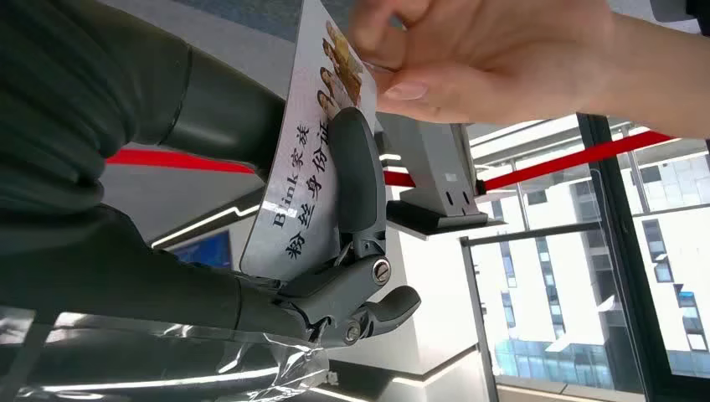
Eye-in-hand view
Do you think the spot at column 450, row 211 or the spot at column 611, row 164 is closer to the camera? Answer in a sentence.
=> The spot at column 450, row 211 is in front.
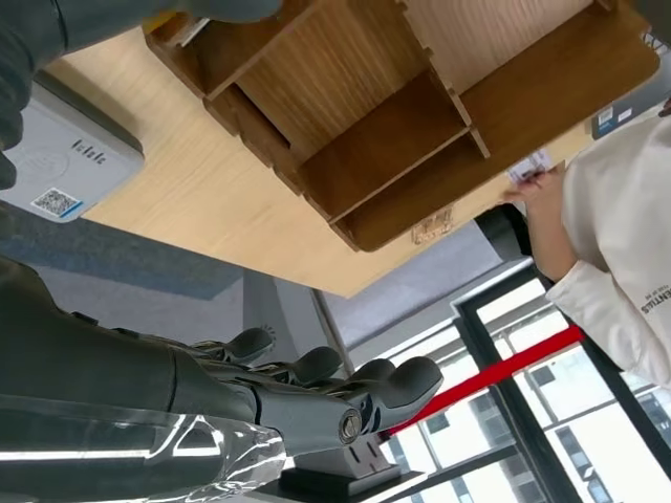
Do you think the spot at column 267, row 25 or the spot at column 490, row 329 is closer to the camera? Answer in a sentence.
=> The spot at column 267, row 25 is in front.
